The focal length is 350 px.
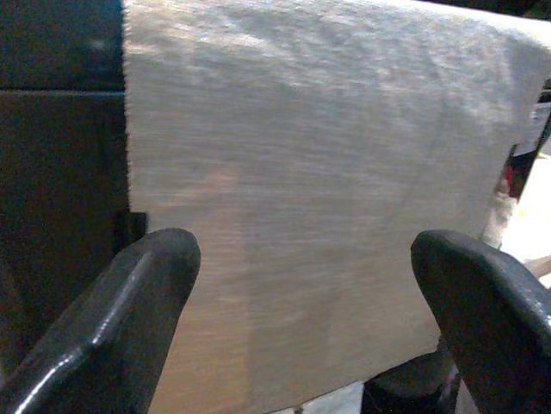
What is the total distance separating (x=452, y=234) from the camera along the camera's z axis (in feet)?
0.30

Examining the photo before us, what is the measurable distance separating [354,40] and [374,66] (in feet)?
0.07

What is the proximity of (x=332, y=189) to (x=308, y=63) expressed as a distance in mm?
80

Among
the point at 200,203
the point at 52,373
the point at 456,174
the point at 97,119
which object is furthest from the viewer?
the point at 456,174

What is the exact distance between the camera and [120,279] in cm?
6.7

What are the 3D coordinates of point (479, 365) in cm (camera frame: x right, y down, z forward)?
(4.1, 3.2, 7.2)

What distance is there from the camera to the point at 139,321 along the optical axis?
0.07 meters

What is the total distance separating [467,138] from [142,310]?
0.28 metres

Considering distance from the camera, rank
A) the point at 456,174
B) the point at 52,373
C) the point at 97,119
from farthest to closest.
the point at 456,174, the point at 97,119, the point at 52,373

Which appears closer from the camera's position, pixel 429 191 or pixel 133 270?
pixel 133 270

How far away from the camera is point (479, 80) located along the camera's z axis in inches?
10.06

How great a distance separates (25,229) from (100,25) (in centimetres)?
10.5

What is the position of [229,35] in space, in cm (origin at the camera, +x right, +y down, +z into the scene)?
(-2.5, -8.2, 16.5)

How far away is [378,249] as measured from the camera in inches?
10.85

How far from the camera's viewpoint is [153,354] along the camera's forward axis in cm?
7.4

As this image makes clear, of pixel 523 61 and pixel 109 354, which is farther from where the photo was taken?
pixel 523 61

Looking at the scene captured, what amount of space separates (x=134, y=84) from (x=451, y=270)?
147 mm

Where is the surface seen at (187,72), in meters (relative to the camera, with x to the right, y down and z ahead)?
(-0.044, -0.064, 0.162)

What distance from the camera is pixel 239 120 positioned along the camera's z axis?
0.18m

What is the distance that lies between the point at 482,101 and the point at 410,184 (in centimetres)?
8.6

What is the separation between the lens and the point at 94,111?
15.9cm

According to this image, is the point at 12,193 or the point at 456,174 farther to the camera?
the point at 456,174

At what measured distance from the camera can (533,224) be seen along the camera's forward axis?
0.45 meters
